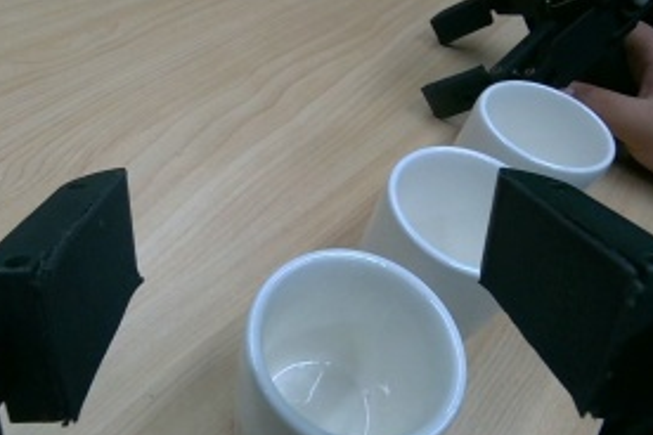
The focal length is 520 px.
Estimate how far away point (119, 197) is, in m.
0.096
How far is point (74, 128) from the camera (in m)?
0.280
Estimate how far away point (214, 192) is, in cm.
26.5
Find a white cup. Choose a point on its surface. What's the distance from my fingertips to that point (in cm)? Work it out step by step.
Where the fingertips would meet: at (302, 197), depth ≈ 10.8 cm
White cup: at (531, 126), depth ≈ 25.0 cm
Forward = object depth - fingertip depth = 25.0 - 10.8 = 14.2 cm
Right of the fingertips ≈ 11.8 cm
Down from the fingertips ≈ -4.1 cm
Straight-line distance = sqrt(forward^2 + right^2 + down^2) = sqrt(14.2^2 + 11.8^2 + (-4.1)^2) = 18.9 cm
